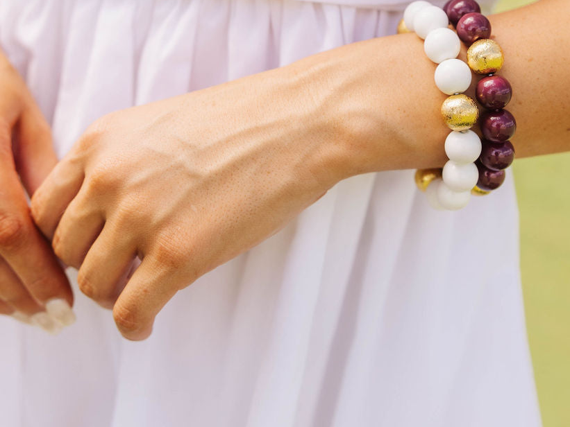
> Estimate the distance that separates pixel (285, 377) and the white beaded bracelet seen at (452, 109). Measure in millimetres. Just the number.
113
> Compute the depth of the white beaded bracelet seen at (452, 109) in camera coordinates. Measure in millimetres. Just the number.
440
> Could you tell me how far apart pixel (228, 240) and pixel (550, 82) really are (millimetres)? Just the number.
120
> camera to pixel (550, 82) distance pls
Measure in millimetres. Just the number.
452
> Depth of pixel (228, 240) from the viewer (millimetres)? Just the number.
434
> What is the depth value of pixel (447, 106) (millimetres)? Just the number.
441
